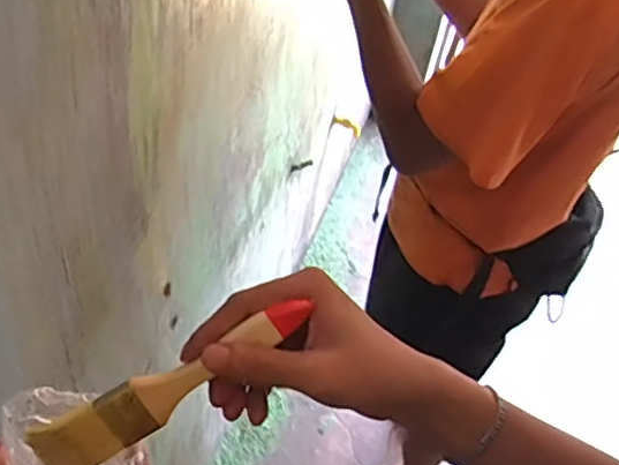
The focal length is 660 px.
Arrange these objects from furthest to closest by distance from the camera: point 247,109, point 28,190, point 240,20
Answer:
1. point 247,109
2. point 240,20
3. point 28,190

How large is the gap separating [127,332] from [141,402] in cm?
45.5

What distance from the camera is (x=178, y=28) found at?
0.67 meters

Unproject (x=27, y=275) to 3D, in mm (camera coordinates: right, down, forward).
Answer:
(-231, 35, 522)

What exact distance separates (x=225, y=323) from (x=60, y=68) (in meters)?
0.26

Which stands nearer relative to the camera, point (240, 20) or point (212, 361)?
point (212, 361)

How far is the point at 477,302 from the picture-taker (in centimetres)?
107.9

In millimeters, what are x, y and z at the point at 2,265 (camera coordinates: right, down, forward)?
(-232, 25, 481)

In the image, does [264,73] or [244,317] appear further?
[264,73]

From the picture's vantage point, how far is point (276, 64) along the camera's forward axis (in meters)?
1.09

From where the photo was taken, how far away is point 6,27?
1.327ft

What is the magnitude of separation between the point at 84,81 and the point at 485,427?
39.1cm

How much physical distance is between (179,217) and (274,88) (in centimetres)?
38.0

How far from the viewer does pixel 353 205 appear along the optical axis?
2.48 m

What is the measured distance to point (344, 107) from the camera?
187.9 centimetres

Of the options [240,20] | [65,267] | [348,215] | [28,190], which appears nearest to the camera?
[28,190]

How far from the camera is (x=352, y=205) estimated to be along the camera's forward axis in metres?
2.48

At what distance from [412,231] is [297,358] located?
0.71 metres

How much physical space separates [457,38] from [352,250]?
1.35m

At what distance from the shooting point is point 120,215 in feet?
2.19

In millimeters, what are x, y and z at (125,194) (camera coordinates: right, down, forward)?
(-190, -39, 665)

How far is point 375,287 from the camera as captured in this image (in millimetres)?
1226

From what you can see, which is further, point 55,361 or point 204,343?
point 55,361
